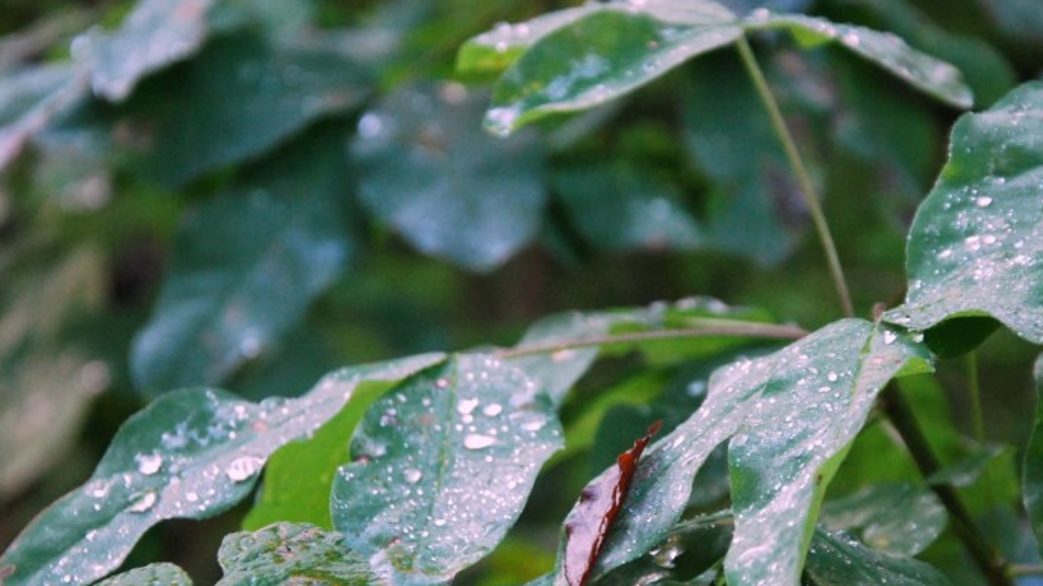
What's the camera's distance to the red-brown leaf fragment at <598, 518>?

251 mm

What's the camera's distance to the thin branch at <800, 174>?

328 mm

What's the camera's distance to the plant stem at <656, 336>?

315 mm

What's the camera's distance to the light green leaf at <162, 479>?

278 mm

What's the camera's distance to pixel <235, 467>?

276 mm

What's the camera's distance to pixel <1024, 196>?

265 mm

